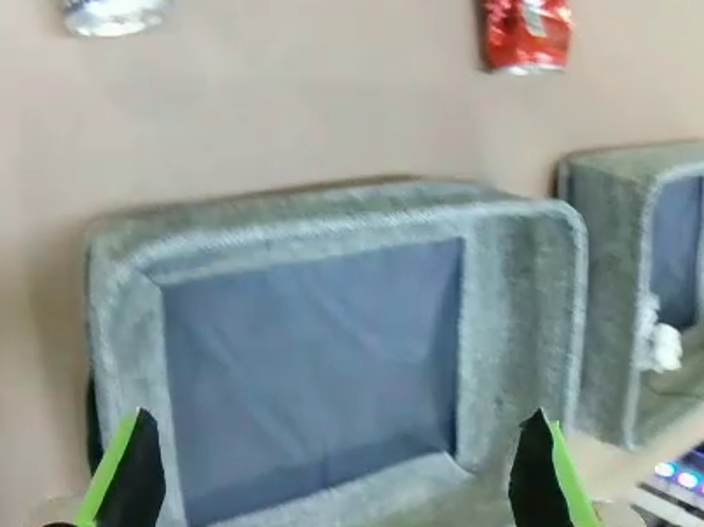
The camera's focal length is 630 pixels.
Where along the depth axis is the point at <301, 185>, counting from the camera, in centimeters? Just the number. 36.3
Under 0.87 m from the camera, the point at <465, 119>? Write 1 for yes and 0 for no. 1
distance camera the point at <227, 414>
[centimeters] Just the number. 35.4
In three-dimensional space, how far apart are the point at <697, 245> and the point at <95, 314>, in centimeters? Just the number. 59.0
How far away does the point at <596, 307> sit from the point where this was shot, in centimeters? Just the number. 45.3
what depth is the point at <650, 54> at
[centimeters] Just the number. 52.1
